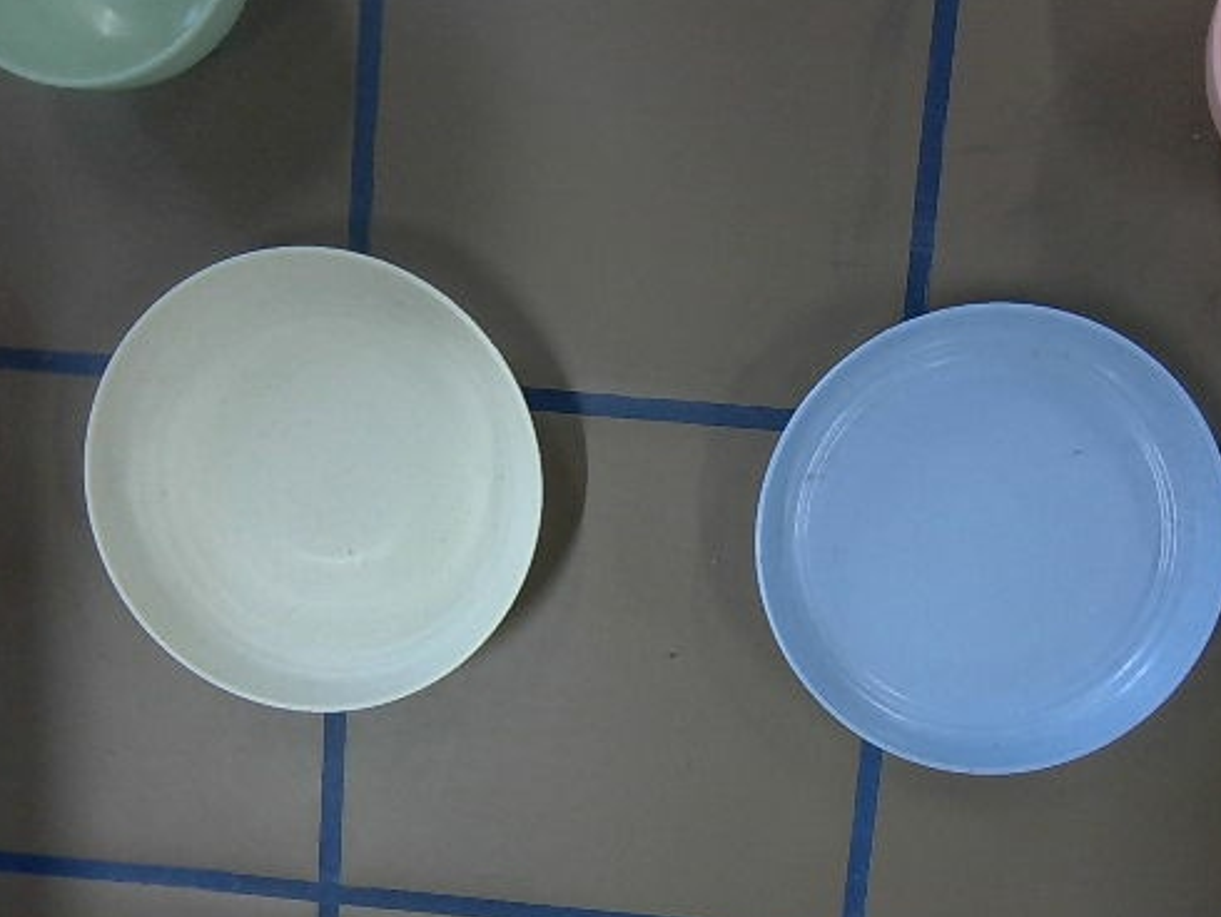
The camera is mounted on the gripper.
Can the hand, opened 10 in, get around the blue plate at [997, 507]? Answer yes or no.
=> Yes
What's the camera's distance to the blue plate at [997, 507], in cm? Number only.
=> 50.8
